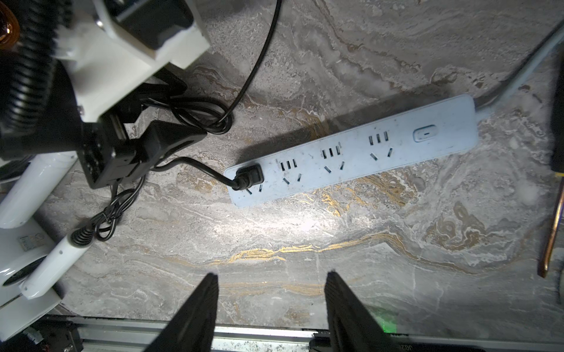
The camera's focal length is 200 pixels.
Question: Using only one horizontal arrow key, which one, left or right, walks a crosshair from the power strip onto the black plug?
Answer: left

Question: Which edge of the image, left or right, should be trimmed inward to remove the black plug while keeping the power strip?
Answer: left

